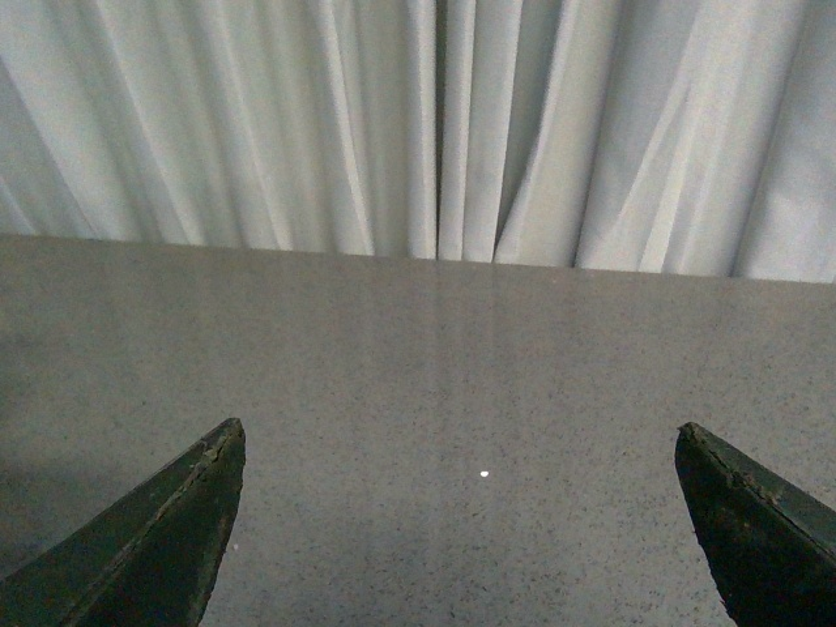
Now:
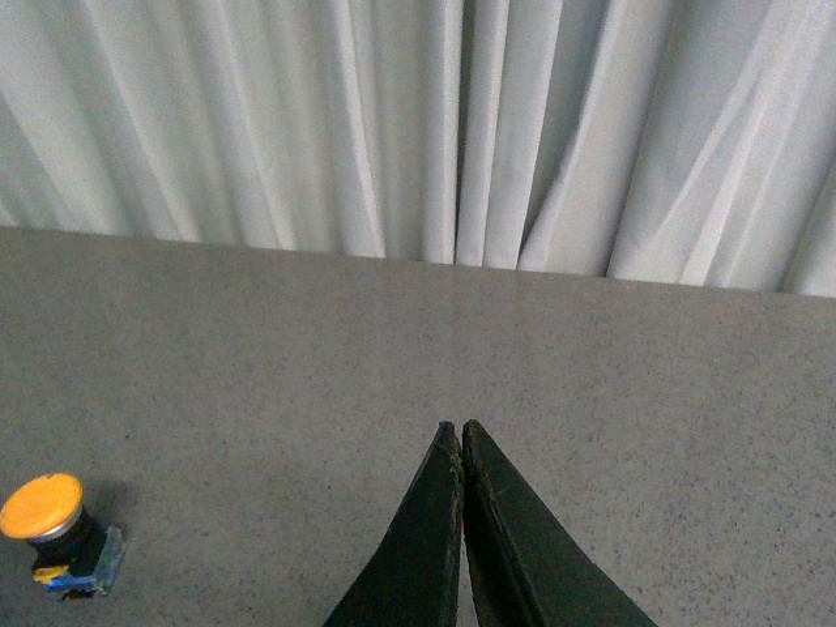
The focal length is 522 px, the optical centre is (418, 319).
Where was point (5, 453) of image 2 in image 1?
[39, 420]
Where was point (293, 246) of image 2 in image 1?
[290, 247]
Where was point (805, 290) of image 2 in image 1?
[749, 274]
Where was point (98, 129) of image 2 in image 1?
[113, 143]
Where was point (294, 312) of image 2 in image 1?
[291, 302]
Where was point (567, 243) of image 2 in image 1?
[538, 237]
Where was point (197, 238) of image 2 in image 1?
[203, 242]
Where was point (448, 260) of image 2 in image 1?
[431, 256]
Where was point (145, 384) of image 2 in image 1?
[159, 363]
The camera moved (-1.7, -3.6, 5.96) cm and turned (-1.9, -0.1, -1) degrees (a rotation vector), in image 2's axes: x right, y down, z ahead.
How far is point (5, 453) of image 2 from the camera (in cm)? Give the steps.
In image 1: (39, 420)
Lens distortion: small
Without the rotation = (39, 420) rotated by (1.9, 0.1, 1) degrees = (41, 395)
Shift in y = 395 - 453 = -58 px
Pixels from centre = 395 - 319 = 76 px
Depth = (focal length × move down - pixels from centre × move ahead) / shift = (522 × (-3.6) - 76 × 5.96) / (-58) = (-1879.2 - 452.96) / (-58) = -2332.16 / (-58) = 40.2 cm
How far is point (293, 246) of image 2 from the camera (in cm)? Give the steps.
In image 1: (290, 247)
Lens distortion: small
Without the rotation = (290, 247) rotated by (1.9, 0.1, 1) degrees = (292, 227)
Shift in y = 227 - 246 = -19 px
Pixels from centre = 227 - 319 = -92 px
Depth = (focal length × move down - pixels from centre × move ahead) / shift = (522 × (-3.6) - (-92) × 5.96) / (-19) = (-1879.2 - (-548.32)) / (-19) = -1330.88 / (-19) = 70.0 cm
